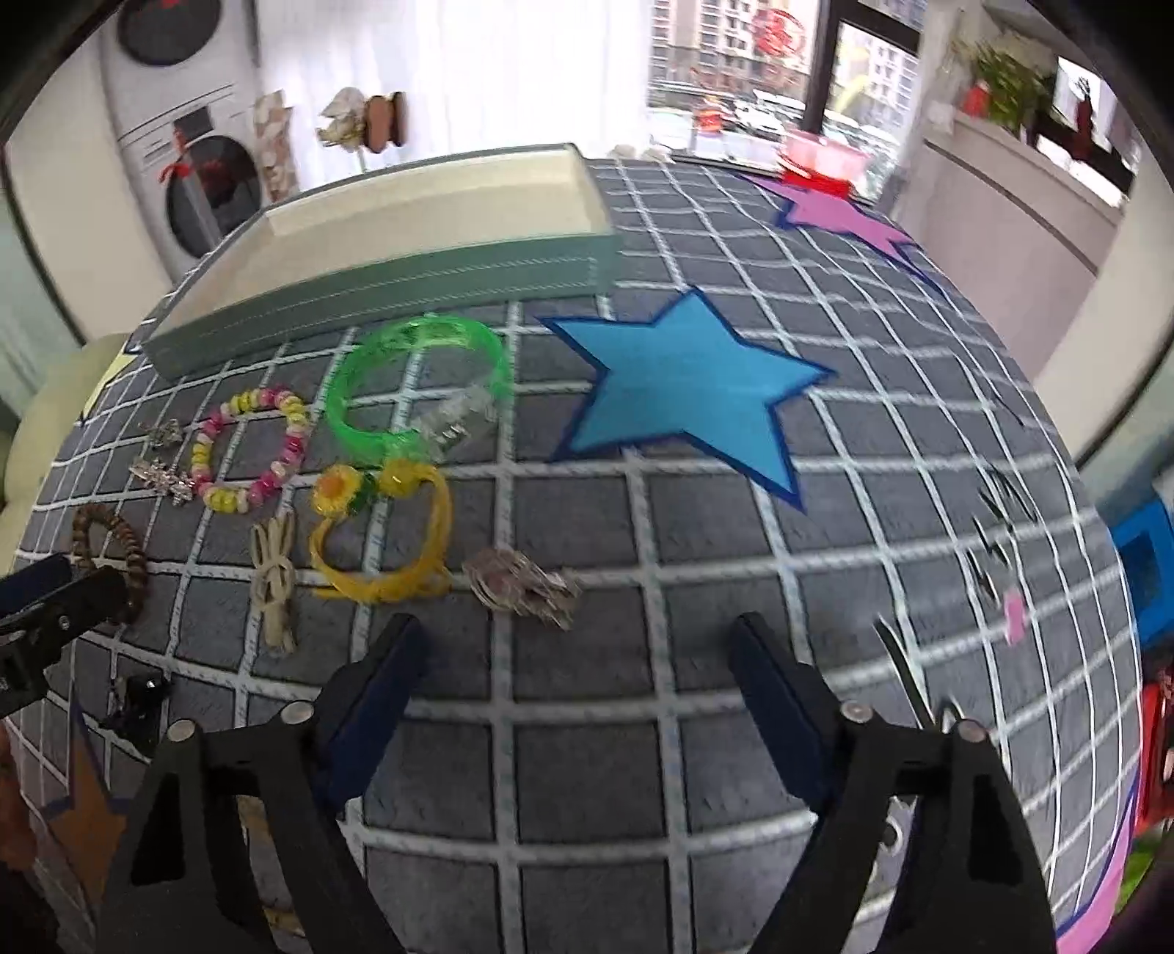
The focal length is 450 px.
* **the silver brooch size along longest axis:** 3 centimeters
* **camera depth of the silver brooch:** 13 centimeters
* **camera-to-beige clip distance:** 12 centimeters
